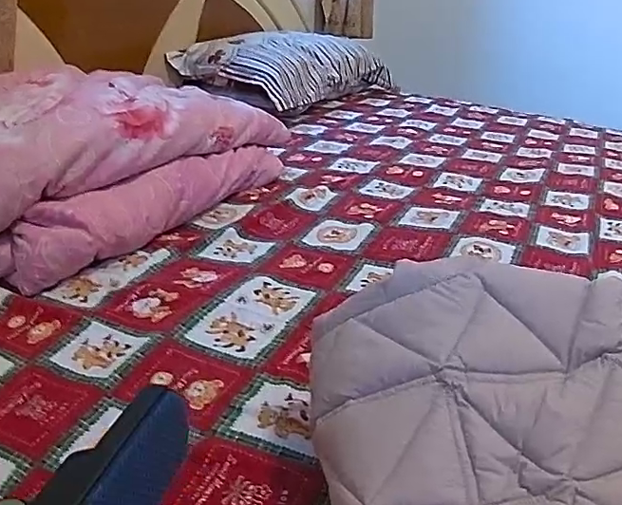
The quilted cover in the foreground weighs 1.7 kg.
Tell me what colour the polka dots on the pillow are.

It has stripes, not polka dots.

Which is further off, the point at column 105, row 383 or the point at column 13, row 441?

The point at column 105, row 383.

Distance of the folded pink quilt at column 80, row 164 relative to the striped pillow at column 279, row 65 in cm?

74.3 centimeters.

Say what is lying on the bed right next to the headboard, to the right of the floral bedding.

A striped pillow is lying on the bed next to the headboard.

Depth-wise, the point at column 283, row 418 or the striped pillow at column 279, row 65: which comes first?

The point at column 283, row 418.

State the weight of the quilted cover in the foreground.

The quilted cover in the foreground weighs 1.7 kg.

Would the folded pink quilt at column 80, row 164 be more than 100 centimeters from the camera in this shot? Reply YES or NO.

NO.

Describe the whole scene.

A bed is covered with a red, white and green checked sheet printed with cartoon animals. A pink floral quilt and a striped pillow lie toward the headboard, and a pale mauve-grey quilted cover is in the foreground. A dark blue and black object, likely part of the gripper, pokes in at the bottom left.

